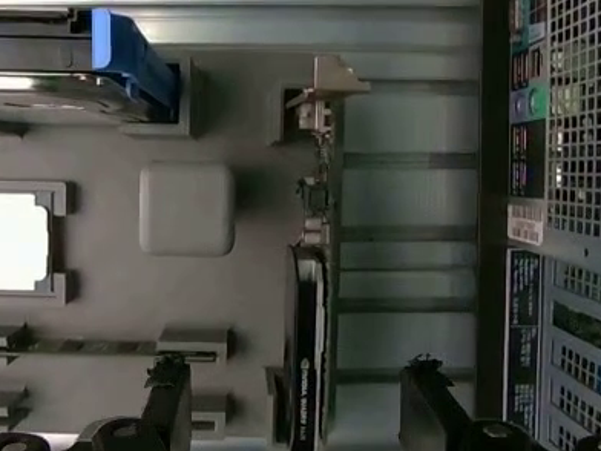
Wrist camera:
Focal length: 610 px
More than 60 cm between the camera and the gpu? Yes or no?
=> no
